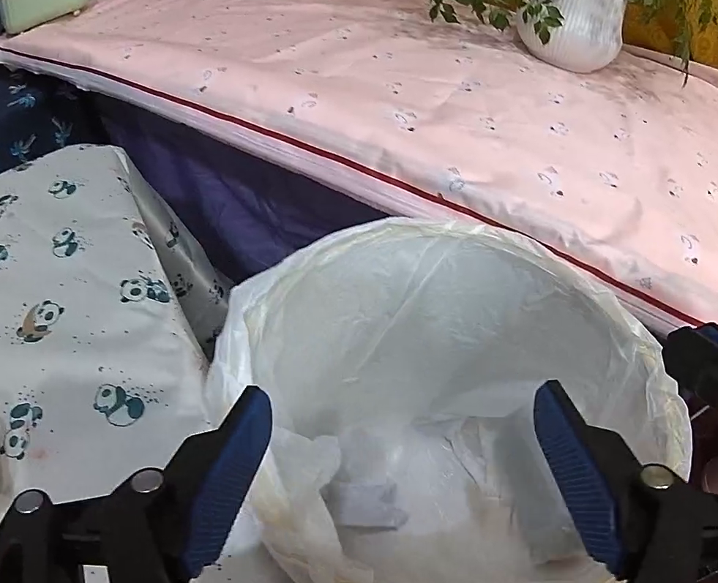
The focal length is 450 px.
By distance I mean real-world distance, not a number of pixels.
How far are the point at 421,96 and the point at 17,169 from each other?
0.412 metres

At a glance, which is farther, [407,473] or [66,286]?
[407,473]

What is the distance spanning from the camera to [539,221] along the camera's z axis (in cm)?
27.8

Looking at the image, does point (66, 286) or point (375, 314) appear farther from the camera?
point (375, 314)

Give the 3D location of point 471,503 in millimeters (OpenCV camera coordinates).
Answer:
(99, 195, 370)

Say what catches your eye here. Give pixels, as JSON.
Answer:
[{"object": "lined trash bin", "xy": [654, 349]}]

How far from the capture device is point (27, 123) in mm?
535

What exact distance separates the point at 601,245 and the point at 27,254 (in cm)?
40.8

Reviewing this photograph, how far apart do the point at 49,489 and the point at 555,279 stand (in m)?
0.326

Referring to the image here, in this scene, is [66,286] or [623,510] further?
[66,286]

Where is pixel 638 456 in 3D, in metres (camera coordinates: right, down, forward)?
(0.159, 0.099, 0.212)

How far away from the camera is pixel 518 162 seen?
0.326 m

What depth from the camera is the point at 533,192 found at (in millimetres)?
298

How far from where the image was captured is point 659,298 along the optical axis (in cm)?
25.2

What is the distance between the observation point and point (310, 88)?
1.157 feet

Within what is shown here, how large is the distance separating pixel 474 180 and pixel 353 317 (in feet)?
0.426

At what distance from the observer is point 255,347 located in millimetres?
217

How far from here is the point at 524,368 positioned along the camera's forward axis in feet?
1.109
